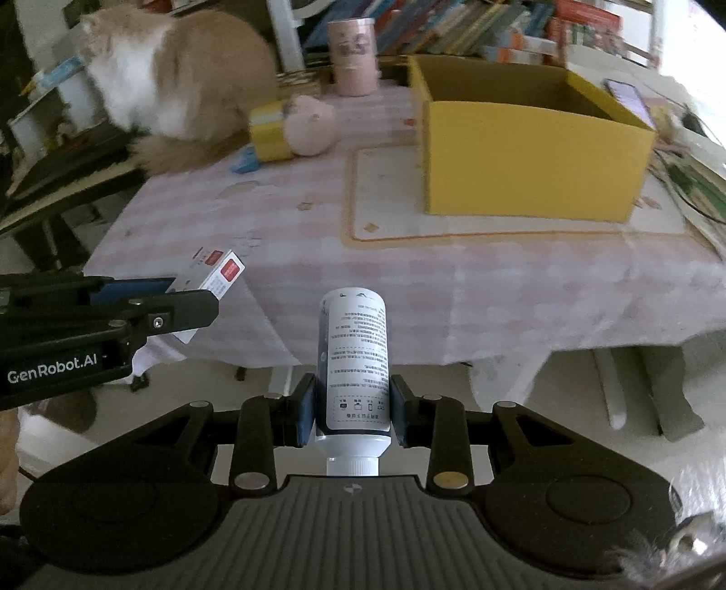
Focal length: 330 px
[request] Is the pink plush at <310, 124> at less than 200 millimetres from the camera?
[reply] No
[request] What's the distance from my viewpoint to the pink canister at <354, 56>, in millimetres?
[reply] It's 515 millimetres away.
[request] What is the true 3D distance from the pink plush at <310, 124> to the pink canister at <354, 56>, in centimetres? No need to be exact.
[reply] I'd say 28 centimetres.
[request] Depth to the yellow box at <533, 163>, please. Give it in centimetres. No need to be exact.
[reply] Roughly 25 centimetres from the viewpoint.
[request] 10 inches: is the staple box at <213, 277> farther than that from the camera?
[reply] No
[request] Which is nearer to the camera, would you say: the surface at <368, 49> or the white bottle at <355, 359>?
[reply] The white bottle at <355, 359> is the nearer one.
